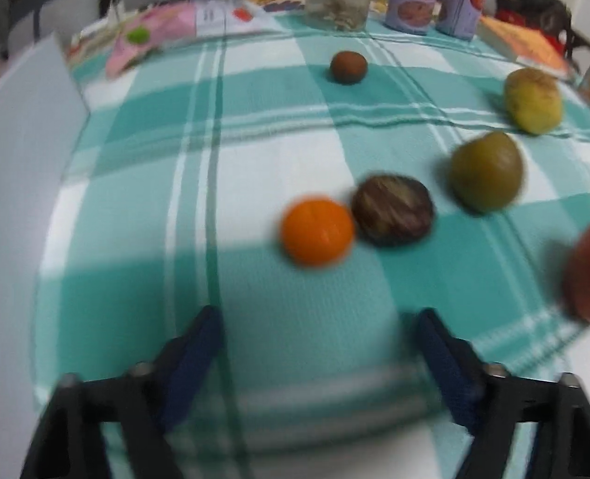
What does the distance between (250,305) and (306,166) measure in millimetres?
86

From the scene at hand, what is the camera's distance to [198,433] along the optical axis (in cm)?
9.6

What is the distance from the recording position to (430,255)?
134mm

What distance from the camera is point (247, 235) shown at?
142mm

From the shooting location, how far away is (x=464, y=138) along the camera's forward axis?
0.588 ft

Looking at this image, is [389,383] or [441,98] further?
[441,98]

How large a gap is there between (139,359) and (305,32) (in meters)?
0.347

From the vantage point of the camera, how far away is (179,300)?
126mm

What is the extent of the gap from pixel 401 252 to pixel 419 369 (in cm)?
5.8

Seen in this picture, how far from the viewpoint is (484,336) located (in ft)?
0.364

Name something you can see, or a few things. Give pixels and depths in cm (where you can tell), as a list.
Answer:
- green fruit (486, 171): 12.0 cm
- orange (317, 232): 11.6 cm
- white board (0, 185)
- small brown fruit (348, 67): 19.6 cm
- yellow pear (533, 99): 15.7 cm
- dark brown fruit (392, 211): 12.1 cm

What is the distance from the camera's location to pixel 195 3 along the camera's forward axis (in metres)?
0.255

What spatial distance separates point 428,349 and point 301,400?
2.13 inches

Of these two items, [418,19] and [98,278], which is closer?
[98,278]

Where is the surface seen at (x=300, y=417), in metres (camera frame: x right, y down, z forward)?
(0.001, 0.072, 0.100)

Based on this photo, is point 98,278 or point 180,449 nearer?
point 180,449

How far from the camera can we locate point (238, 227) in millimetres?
145

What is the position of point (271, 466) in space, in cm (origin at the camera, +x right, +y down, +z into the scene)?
(-1.1, 9.2, 8.9)
